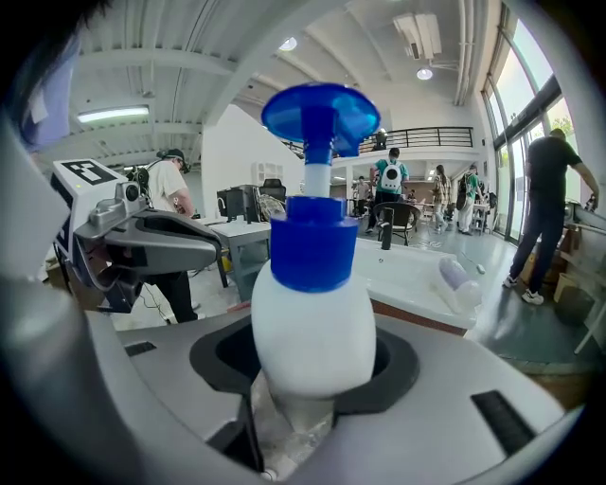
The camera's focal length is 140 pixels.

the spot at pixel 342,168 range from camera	6.57 m.
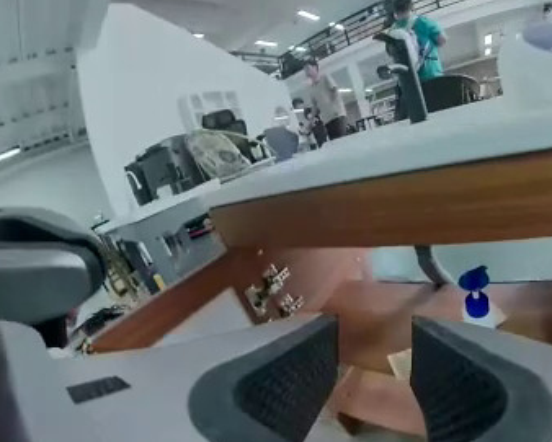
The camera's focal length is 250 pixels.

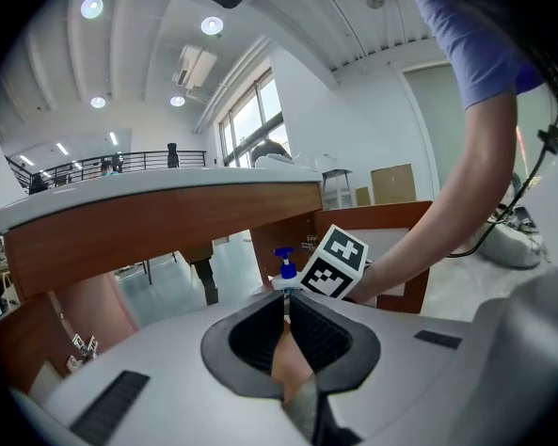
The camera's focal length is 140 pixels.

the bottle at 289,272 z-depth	0.26 m.
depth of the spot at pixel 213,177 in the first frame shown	2.52 m.
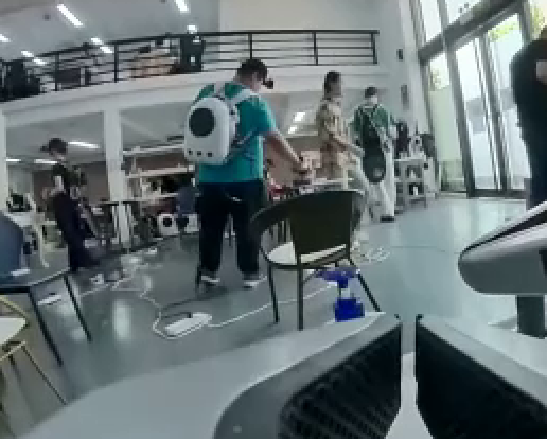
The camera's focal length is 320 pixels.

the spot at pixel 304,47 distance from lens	5.74 m.
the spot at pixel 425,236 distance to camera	2.83 m.
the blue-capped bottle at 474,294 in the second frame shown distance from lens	0.23 m.
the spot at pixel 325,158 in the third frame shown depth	1.79 m.
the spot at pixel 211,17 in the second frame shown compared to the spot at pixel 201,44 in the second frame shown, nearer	The spot at pixel 201,44 in the second frame shown.
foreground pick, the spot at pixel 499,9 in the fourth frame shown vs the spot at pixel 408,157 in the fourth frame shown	The spot at pixel 499,9 in the fourth frame shown.
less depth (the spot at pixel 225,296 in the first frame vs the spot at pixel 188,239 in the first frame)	The spot at pixel 188,239 in the first frame.
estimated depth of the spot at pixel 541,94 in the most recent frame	1.43 m.
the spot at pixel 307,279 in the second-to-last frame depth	0.18 m.
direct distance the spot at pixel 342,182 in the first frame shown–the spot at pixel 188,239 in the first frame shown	7.55 m.
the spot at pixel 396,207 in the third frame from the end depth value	0.20 m.
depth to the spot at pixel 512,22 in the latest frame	2.56 m.
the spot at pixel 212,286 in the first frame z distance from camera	1.65 m.
